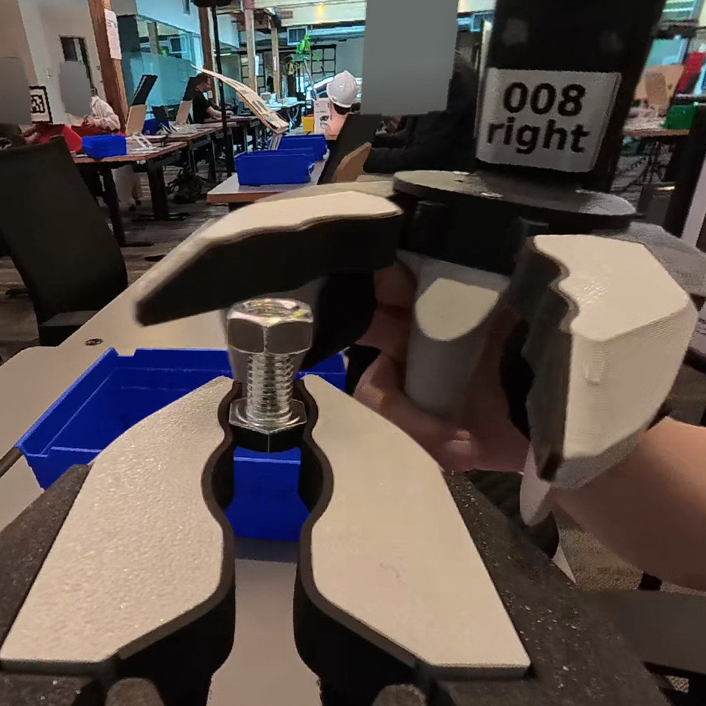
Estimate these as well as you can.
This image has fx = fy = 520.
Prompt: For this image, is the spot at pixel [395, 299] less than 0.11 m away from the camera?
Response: No.

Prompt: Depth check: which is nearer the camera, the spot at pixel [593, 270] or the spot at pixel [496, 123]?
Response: The spot at pixel [593, 270].

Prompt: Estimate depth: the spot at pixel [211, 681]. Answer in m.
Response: 0.33 m.

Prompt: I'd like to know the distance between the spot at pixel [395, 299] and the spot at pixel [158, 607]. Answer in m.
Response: 0.14 m.

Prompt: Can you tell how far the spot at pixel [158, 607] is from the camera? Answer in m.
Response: 0.06 m.

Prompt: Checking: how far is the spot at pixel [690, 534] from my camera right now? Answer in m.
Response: 0.31 m.

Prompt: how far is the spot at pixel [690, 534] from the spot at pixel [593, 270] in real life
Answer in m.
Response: 0.27 m.

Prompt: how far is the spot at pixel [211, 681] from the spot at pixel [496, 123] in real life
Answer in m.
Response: 0.37 m.

